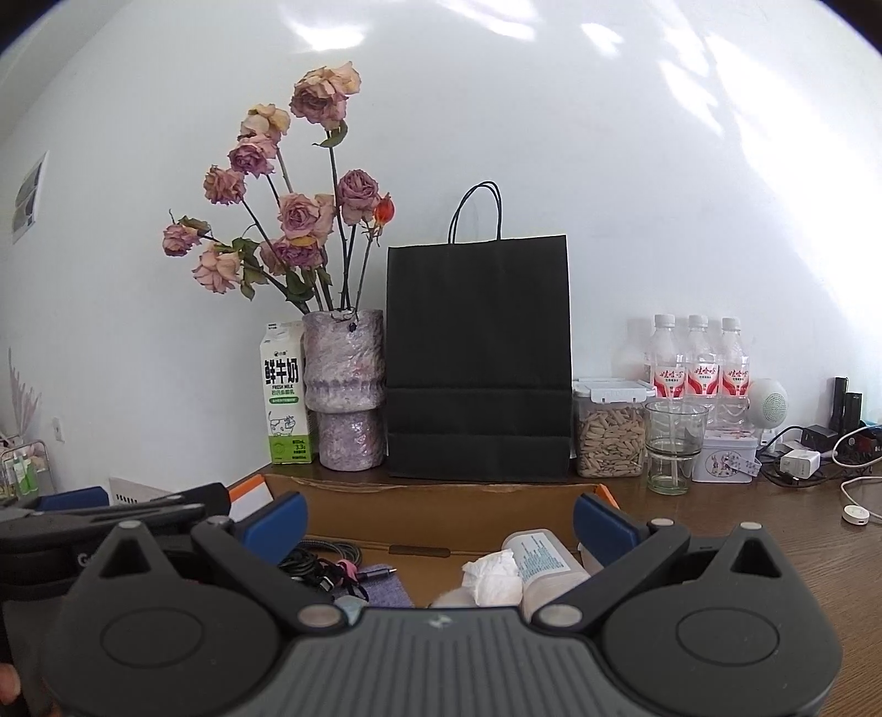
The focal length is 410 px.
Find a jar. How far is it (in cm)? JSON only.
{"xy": [611, 439], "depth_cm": 51.5}
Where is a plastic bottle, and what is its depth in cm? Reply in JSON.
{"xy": [733, 359], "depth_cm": 51.5}
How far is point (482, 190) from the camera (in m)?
0.584
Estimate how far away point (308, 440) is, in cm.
63.7
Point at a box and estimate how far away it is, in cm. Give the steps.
Location: (292, 434)
Edges: (279, 322), (295, 463)
Span in the image = sqrt((295 - 279)^2 + (463 - 322)^2) = 142 px
True span ≈ 23.2 cm
Depth = focal length * true span / span in the image = 410 * 23.2 / 142 = 67.0 cm
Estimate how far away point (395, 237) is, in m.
0.633
